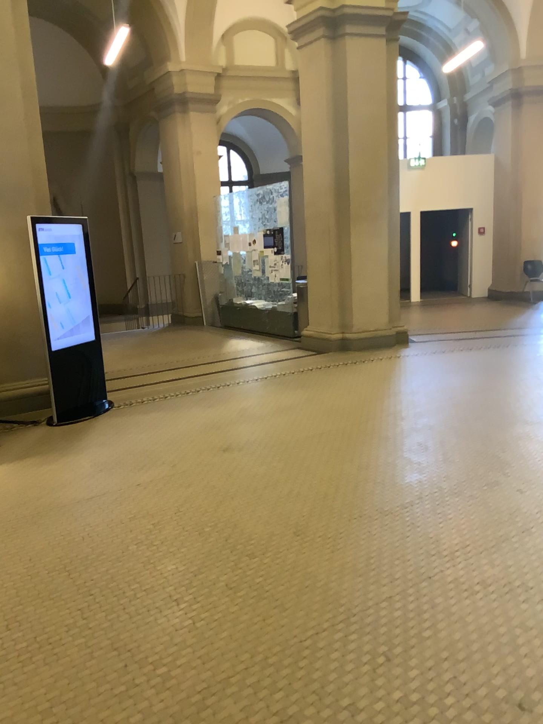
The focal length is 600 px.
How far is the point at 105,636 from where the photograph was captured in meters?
2.36

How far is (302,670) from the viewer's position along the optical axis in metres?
2.12

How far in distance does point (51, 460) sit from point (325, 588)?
2558mm

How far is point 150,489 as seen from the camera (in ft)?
12.4

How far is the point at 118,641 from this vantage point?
91.3 inches

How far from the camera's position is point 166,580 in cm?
274

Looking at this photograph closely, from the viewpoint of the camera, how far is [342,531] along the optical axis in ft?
10.2

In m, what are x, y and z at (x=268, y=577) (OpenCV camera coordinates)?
(-0.01, 1.01, 2.72)

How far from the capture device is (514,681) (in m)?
2.02

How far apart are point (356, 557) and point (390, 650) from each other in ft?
2.19

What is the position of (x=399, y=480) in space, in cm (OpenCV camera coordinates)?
(80, 79, 371)

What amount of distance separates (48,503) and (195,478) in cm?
91

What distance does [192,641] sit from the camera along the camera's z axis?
2.30 metres

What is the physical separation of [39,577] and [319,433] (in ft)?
7.96

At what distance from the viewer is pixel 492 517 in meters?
3.18

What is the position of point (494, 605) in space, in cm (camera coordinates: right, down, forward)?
(91, 102, 243)
